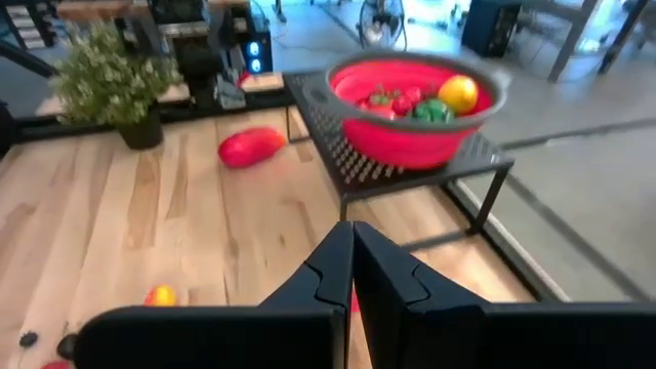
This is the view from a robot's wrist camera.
Prompt: please estimate depth for point (255,296)
[A] 42 millimeters
[B] 189 millimeters
[C] 400 millimeters
[D] 90 millimeters
Response: [C] 400 millimeters

Prompt: Point (433,59) is how far from the camera?
[A] 216 millimeters
[B] 431 millimeters
[C] 305 millimeters
[D] 153 millimeters
Response: [B] 431 millimeters

Prompt: Now find how far point (29,298) is from point (259,274).
[A] 270 millimeters
[B] 193 millimeters
[C] 138 millimeters
Response: [A] 270 millimeters

Prompt: Point (259,274) and point (541,112): how much farther off is the second one?
[A] 1990 millimeters
[B] 1004 millimeters
[C] 3946 millimeters
[D] 7823 millimeters
Response: [A] 1990 millimeters

Prompt: What's the camera's distance to point (29,298)?
[A] 391 millimeters
[B] 3065 millimeters
[C] 1543 millimeters
[D] 777 millimeters
Response: [A] 391 millimeters

Prompt: Point (104,186): more than 410 millimeters from the lens or not?
[A] No
[B] Yes
Response: [B] Yes

Prompt: What is the direct line distance between point (541,112) and point (433,59)?
[A] 1724 millimeters
[B] 3555 millimeters
[C] 1200 millimeters
[D] 2475 millimeters
Response: [D] 2475 millimeters

Prompt: Depth estimate for point (451,22), please.
[A] 16355 millimeters
[B] 3648 millimeters
[C] 34632 millimeters
[D] 7724 millimeters
Response: [B] 3648 millimeters

